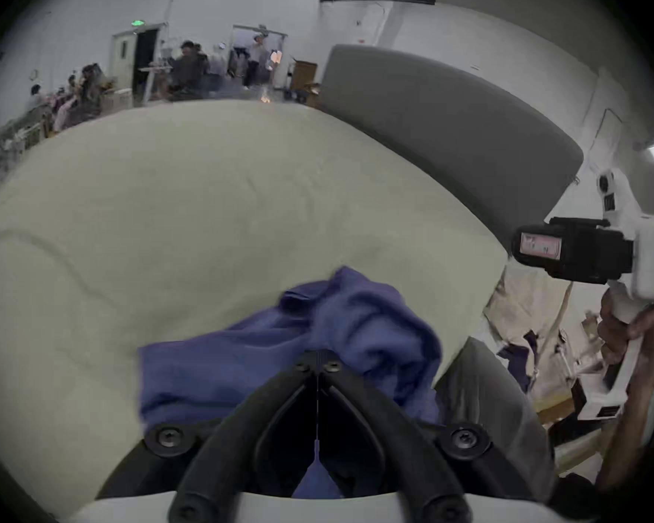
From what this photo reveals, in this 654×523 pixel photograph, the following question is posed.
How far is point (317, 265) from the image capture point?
0.879 ft

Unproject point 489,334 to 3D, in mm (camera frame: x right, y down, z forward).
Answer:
(511, 228, 512)

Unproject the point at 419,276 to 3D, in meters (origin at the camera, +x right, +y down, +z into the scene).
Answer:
(0.149, 0.024, 0.320)

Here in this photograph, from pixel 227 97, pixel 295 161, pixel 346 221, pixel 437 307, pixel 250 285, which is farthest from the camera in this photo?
pixel 227 97

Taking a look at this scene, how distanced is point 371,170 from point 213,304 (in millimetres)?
529

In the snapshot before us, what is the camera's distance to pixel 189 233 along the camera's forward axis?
23.2 centimetres

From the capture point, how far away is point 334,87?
1.02 m

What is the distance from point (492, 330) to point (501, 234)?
0.35 m

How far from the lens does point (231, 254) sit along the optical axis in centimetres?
23.4

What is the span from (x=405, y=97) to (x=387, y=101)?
0.11 metres

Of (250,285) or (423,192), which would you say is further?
(423,192)

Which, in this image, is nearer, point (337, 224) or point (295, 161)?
point (337, 224)

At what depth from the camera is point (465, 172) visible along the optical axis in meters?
0.66

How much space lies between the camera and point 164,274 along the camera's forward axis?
18.6 cm

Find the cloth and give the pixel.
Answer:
[307,343]

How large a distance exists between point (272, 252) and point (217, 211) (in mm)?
108

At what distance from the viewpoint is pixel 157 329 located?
0.15 m

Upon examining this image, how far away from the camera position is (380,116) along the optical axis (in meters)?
0.87
